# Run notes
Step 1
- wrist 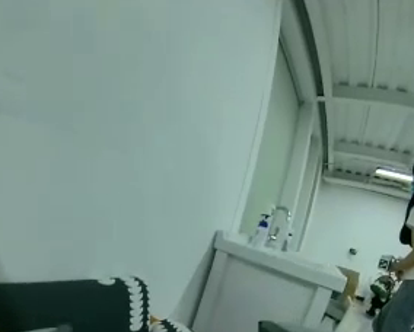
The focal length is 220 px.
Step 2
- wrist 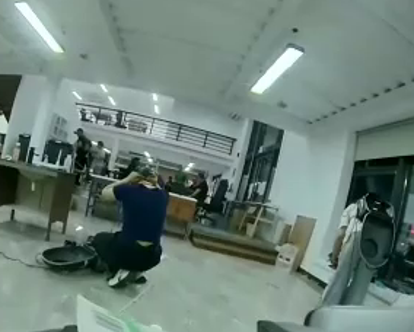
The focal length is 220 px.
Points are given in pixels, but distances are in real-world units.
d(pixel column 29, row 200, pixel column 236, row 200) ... 166 in
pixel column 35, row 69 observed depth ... 138 in
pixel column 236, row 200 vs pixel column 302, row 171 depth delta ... 31 in
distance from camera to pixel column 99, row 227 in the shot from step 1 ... 16 in
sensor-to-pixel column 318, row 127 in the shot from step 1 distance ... 131 in
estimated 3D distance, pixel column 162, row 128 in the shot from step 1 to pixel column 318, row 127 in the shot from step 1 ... 131 in
